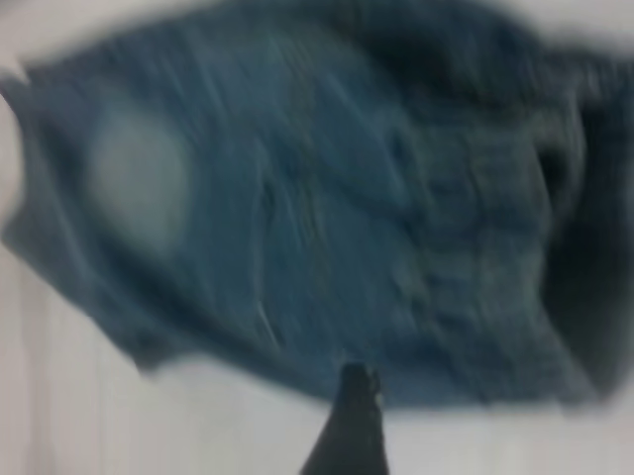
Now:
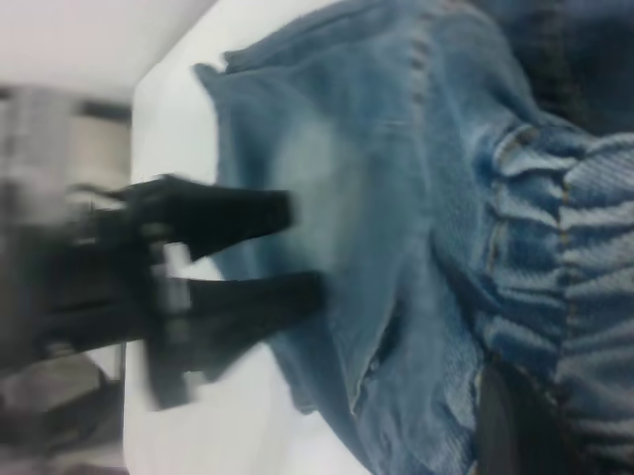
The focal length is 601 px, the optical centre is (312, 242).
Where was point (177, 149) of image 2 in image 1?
out of view
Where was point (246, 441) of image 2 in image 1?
[79, 412]
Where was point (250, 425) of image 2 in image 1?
[81, 396]
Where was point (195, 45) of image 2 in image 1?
out of view
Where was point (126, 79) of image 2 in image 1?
out of view
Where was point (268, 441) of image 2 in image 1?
[103, 405]
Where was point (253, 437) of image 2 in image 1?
[86, 406]
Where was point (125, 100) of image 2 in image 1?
out of view
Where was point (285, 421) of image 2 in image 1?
[118, 380]
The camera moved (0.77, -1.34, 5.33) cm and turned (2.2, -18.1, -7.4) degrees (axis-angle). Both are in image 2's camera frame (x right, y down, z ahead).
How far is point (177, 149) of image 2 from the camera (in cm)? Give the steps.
Same point in image 1: out of view, so can't triangulate
Estimated depth ≈ 69.3 cm
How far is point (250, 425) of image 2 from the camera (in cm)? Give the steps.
Same point in image 1: (81, 396)
Lens distortion: small
Without the rotation = (81, 396) rotated by (-2.2, 18.1, 7.4) degrees = (262, 392)
Disparity in y = 392 − 425 = -33 px
Pixels from centre = 392 − 242 = 150 px
Depth = (focal length × move down − pixels from centre × move ahead) / disparity = (601 × (-1.34) − 150 × 5.33) / (-33) = (-805.34 − 799.5) / (-33) = -1604.84 / (-33) = 48.6 cm
